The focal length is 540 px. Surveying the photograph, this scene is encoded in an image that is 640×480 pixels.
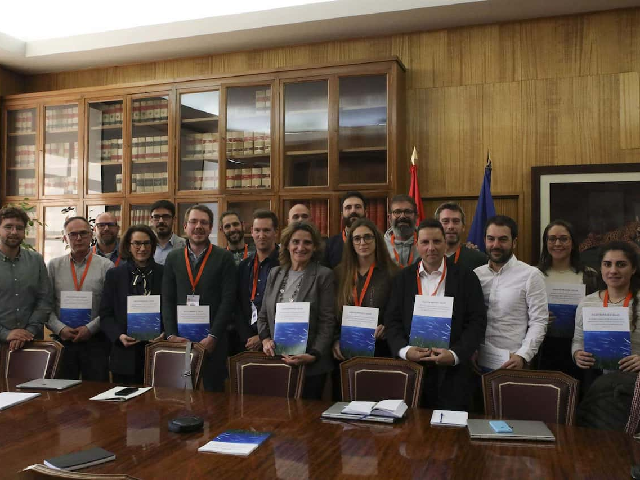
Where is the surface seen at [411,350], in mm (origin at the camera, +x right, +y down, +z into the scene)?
(458, 550, 2670)

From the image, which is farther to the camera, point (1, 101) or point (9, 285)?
point (1, 101)

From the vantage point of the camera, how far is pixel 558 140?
462cm

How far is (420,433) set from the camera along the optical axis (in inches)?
75.4

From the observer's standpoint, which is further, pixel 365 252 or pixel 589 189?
pixel 589 189

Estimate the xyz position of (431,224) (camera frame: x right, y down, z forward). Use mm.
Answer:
(597, -81, 2862)

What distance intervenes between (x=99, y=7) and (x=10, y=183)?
2279mm

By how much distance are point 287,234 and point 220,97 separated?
2.61 metres

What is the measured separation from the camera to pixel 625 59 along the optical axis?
4.45 meters

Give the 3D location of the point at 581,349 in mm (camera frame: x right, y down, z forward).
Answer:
(1330, 555, 2702)

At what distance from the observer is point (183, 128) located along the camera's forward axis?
17.9 ft

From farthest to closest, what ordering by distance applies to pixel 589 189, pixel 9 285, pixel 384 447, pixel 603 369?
pixel 589 189 → pixel 9 285 → pixel 603 369 → pixel 384 447

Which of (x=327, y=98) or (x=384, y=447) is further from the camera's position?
(x=327, y=98)

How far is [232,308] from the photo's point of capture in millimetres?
3399

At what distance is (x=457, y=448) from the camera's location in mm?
1756

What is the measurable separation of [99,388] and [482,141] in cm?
373

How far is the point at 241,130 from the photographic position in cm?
523

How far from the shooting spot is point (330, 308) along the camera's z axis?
3013 mm

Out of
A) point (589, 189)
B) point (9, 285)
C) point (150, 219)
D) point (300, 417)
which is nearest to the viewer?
point (300, 417)

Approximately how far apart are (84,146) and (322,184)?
277 centimetres

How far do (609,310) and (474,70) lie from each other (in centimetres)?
298

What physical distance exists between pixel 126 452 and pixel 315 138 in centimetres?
366

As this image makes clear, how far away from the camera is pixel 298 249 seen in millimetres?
3101
